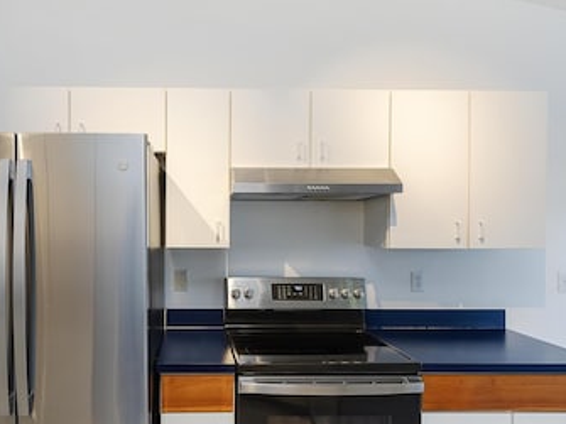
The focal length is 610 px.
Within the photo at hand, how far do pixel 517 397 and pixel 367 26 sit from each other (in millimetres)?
1908

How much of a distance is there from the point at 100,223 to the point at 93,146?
0.88ft

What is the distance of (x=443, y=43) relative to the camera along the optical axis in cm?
332

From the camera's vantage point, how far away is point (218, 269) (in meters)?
3.11

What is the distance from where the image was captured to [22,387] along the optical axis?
1.94 meters

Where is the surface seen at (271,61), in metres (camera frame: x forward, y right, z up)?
(3.18, -0.07, 0.78)

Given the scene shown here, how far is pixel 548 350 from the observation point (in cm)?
286

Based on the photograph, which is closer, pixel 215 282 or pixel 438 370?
pixel 438 370

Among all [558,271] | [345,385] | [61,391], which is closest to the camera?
[61,391]

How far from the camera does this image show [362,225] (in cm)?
323

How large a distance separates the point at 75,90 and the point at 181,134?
52 cm

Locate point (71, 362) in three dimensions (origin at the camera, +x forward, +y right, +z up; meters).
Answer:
(2.00, -0.73, -0.52)

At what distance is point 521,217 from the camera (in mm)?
2961

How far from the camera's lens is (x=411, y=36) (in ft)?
10.8

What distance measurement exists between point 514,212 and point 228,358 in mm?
1480

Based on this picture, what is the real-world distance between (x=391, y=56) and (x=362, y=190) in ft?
3.00

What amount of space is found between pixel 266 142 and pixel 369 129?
0.48 m

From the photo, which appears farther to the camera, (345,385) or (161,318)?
(161,318)

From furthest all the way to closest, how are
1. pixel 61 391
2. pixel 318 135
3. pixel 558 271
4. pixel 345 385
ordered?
pixel 558 271 > pixel 318 135 > pixel 345 385 > pixel 61 391

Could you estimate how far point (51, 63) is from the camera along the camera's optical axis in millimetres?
3011

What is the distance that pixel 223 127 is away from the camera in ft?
9.02

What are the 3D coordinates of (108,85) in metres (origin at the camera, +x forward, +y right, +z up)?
(3.04, -0.89, 0.65)
